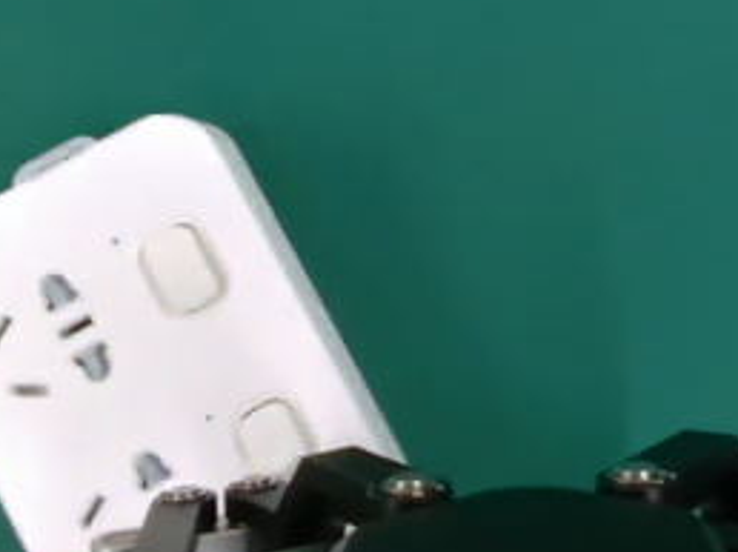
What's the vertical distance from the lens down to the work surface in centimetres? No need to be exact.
31
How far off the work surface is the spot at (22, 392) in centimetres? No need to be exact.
3
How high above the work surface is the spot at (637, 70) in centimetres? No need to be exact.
0
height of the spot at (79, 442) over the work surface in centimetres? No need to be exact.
3
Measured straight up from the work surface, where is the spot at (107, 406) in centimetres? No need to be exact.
3
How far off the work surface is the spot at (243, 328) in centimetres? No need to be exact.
3
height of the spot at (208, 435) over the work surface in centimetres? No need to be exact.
3
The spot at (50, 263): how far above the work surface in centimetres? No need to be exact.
3
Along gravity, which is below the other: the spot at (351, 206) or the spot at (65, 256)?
spot at (351, 206)
